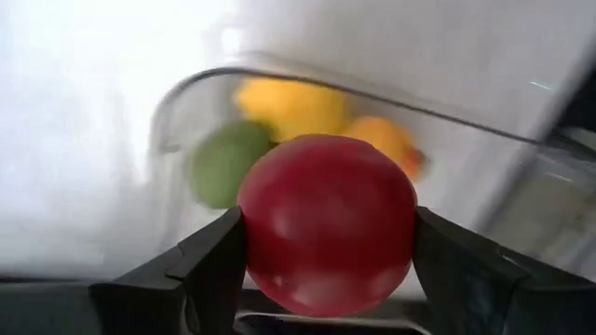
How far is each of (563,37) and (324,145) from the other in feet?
0.885

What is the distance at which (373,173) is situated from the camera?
94 millimetres

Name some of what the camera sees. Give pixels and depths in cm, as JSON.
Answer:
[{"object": "round red fruit", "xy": [325, 223], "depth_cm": 8.6}]

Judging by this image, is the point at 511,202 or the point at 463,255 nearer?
the point at 463,255

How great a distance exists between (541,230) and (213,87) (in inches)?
16.24

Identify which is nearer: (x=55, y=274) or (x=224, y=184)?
(x=224, y=184)

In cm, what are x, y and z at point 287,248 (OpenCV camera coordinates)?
(-0.4, 2.3, 8.8)

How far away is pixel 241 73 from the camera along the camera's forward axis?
0.737ft

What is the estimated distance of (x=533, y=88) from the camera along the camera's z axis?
0.861ft

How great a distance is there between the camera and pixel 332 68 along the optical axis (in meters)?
0.233

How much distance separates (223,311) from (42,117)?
0.772ft

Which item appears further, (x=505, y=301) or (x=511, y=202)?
(x=511, y=202)

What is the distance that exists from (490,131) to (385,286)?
0.832 feet

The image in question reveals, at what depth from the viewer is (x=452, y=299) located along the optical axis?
79mm

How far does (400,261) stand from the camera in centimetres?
9.2

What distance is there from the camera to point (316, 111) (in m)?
0.202

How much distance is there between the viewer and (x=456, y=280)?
0.249ft

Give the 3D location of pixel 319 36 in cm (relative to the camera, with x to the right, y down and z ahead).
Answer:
(1.4, -9.7, 21.9)
